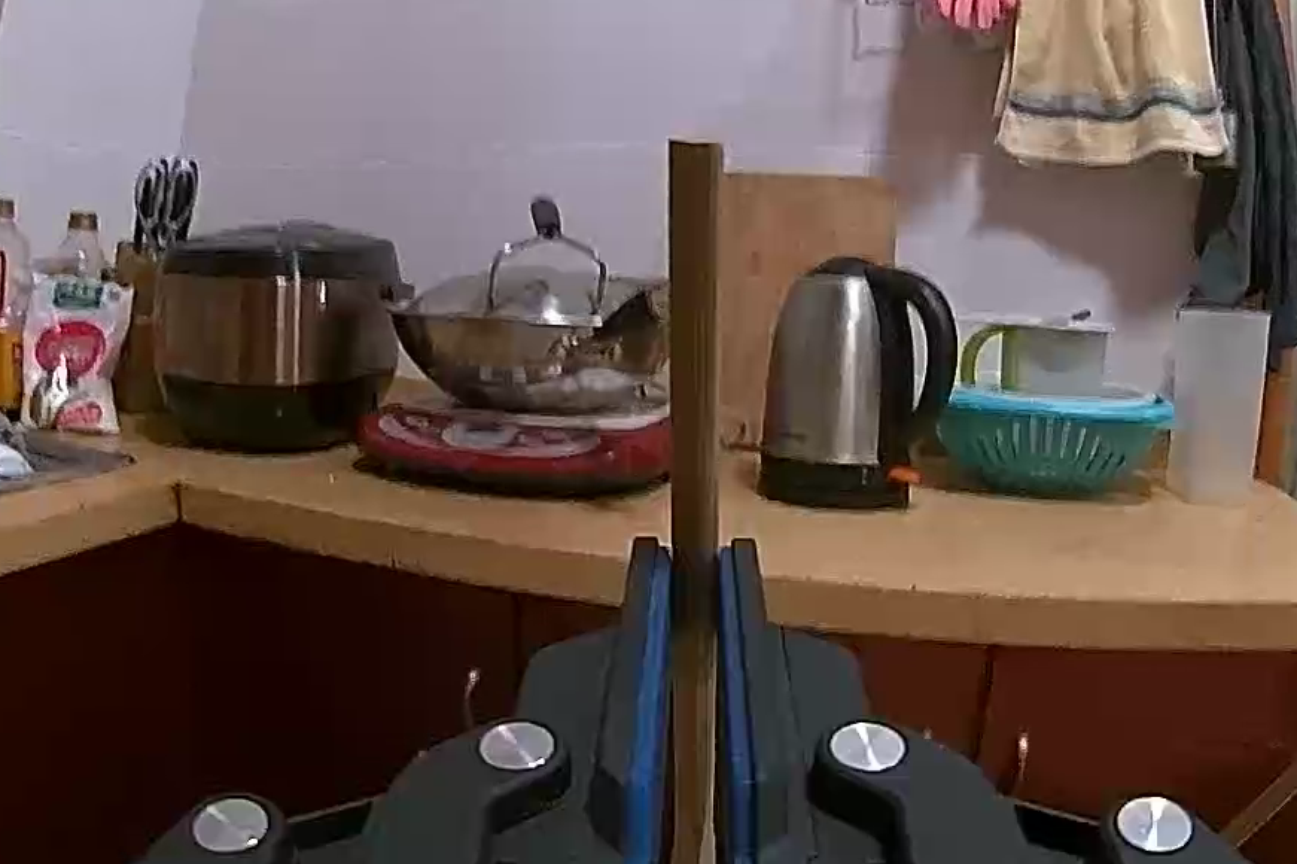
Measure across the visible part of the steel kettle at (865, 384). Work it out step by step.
True span ≈ 17.3 cm
Edge pixels: (768, 374), (949, 394)
Apparent span = √((949 − 768)² + (394 − 374)²) = 182 px
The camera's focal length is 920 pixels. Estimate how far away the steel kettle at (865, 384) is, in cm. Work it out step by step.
Depth = focal length × true span / apparent span = 920 × 17.3 / 182 = 87.5 cm
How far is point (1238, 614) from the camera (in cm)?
55.7
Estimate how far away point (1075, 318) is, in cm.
111.5
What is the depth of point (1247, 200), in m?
0.972
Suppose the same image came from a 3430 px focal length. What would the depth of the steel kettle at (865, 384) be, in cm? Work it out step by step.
Depth = focal length × true span / apparent span = 3430 × 17.3 / 182 = 326.0 cm
